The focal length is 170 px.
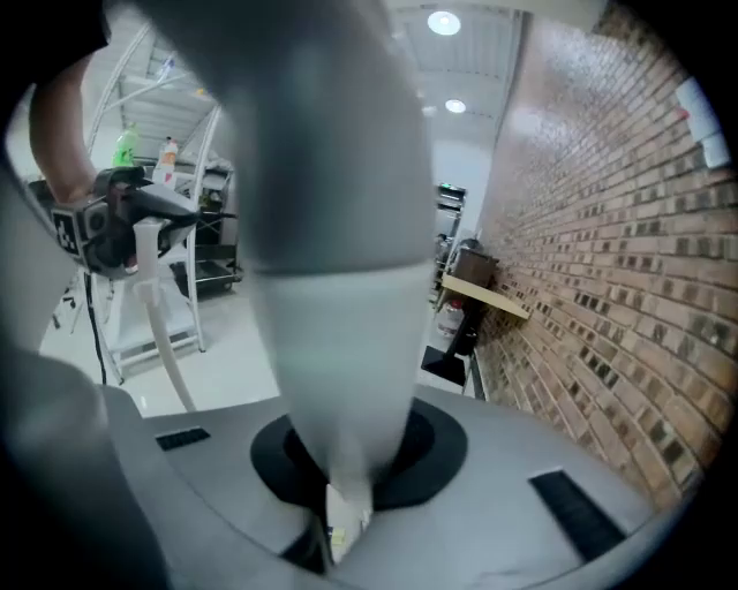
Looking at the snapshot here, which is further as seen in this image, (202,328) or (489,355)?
(489,355)

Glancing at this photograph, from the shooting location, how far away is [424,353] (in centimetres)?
147.9

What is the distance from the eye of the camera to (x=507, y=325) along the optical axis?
1.055 metres

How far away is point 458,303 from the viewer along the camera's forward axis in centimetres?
163.2

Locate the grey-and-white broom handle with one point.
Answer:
(336, 323)

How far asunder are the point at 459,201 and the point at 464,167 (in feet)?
3.695

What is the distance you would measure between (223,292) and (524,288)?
8.910 feet

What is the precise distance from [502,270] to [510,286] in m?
0.413

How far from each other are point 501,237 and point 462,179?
13.180 ft

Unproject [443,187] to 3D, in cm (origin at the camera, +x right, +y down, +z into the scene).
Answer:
(255.5, -335.7, 475.0)

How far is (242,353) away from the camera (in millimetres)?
965

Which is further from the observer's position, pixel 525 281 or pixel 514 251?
pixel 514 251

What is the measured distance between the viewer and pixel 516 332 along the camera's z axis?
2.982 feet

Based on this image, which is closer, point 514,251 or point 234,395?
point 234,395

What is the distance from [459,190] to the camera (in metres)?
4.546

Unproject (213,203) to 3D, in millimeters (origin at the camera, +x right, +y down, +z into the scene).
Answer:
(-2884, -1729, 2523)

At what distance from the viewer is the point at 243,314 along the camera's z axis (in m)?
1.364

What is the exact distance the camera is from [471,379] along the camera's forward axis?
1.222 meters
